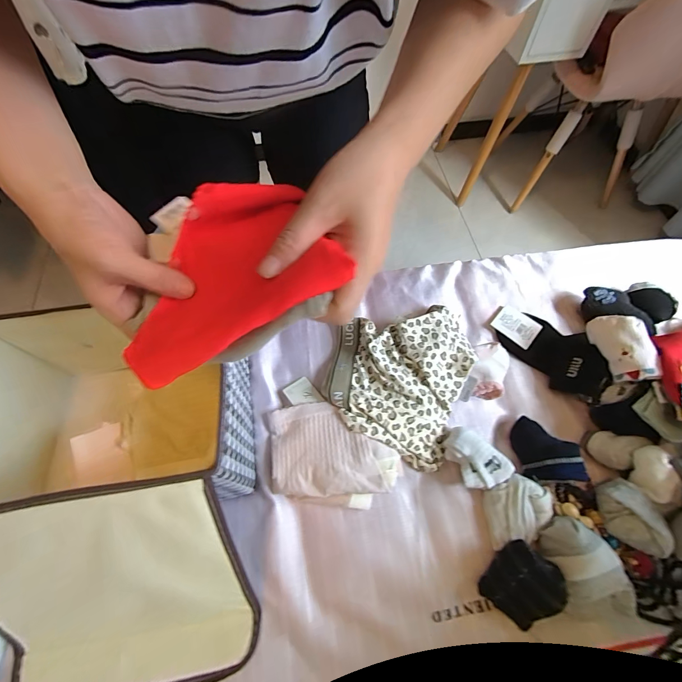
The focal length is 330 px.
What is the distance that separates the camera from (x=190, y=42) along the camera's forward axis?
21.2 centimetres

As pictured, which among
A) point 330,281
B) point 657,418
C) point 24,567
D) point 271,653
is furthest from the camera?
point 657,418

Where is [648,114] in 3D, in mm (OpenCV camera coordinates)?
(1111, -819, 1199)

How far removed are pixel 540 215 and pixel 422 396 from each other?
1214 millimetres

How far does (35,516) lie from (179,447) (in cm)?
12.2

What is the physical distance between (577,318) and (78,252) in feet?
2.00

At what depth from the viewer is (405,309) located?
52.3 centimetres

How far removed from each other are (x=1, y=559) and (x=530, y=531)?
0.50 metres

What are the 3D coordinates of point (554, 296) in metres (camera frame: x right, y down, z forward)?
(0.339, -0.070, 0.526)

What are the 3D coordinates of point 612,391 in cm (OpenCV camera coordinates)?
(34.5, 6.4, 42.3)

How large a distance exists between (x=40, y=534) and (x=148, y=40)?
371 mm

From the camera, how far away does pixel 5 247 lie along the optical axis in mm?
1146

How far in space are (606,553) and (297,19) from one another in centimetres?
53.8

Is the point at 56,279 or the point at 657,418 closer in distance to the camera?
the point at 657,418

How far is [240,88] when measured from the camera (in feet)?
0.86

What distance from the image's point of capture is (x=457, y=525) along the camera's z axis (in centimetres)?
39.6

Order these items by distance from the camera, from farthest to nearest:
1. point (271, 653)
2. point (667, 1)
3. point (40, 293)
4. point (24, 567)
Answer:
point (40, 293), point (667, 1), point (271, 653), point (24, 567)

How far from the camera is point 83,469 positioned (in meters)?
0.34

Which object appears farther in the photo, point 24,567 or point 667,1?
point 667,1

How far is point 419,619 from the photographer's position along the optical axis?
0.36m

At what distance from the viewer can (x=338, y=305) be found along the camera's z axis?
0.21 metres

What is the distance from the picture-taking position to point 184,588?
0.32m

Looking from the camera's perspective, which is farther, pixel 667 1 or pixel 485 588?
pixel 667 1
